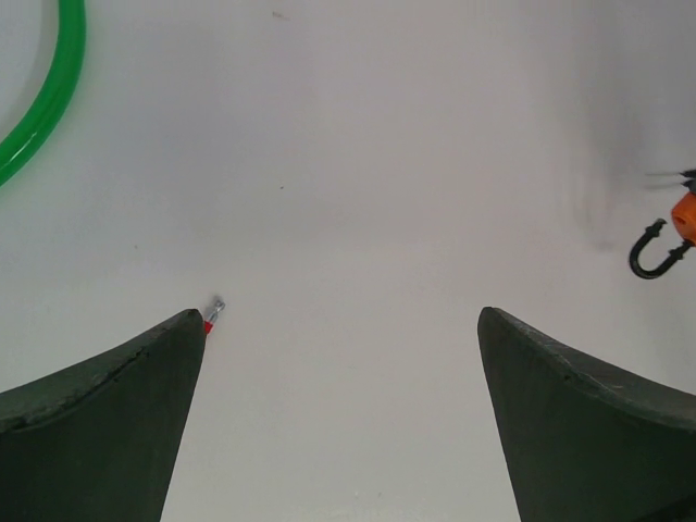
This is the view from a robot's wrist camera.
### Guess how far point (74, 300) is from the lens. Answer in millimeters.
The camera is 221 millimeters from point (74, 300).

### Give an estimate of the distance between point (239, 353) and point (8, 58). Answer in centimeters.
Best guess: 18.6 centimeters.

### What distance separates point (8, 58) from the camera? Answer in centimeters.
Looks like 22.7 centimeters.

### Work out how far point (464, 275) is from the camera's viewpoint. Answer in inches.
12.3 inches from the camera.

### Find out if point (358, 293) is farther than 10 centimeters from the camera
yes

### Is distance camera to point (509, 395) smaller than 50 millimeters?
no

